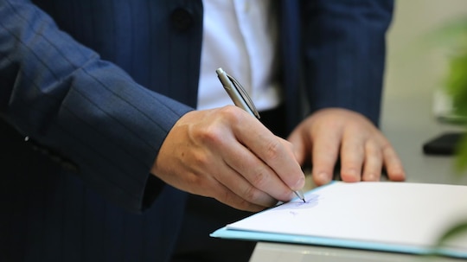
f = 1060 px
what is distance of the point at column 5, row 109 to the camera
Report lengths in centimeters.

98.0

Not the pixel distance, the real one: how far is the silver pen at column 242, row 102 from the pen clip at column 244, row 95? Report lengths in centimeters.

1.8

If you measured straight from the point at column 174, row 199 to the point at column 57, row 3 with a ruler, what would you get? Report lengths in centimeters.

23.3

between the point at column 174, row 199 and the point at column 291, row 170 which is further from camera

point at column 174, row 199

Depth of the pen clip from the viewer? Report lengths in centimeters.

90.7

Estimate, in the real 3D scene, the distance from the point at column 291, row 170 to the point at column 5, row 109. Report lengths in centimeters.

29.9

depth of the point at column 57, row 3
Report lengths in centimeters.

104.6

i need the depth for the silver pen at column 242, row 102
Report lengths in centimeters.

89.1

